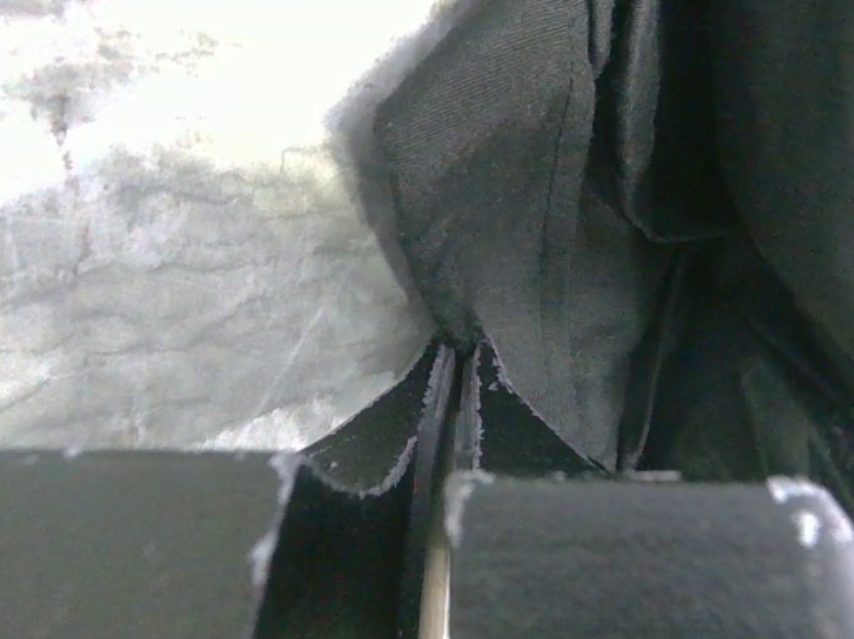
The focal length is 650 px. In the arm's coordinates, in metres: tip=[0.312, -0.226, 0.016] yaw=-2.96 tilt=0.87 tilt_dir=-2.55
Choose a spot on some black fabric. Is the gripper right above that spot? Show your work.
Black fabric: at (768, 50)
Going straight down, the gripper lands at: (464, 344)
Offset right in the picture ≈ 0.041 m
Offset up in the picture ≈ 0.066 m
Picture right, in the arm's axes = (cos(yaw), sin(yaw)) = (cos(-2.96), sin(-2.96)) = (-0.984, -0.181)
Picture up, in the arm's axes = (-sin(yaw), cos(yaw)) = (0.181, -0.984)
Move = offset right × picture right + offset up × picture up = 0.041 × (-0.984, -0.181) + 0.066 × (0.181, -0.984) = (-0.028, -0.072) m
Goal = tip + move = (0.312, -0.226) + (-0.028, -0.072) = (0.284, -0.298) m
Distance to move = √((-0.028)² + (-0.072)²) = 0.077 m
Lined up (within 0.02 m)? 0.077 ≥ 0.02, so no
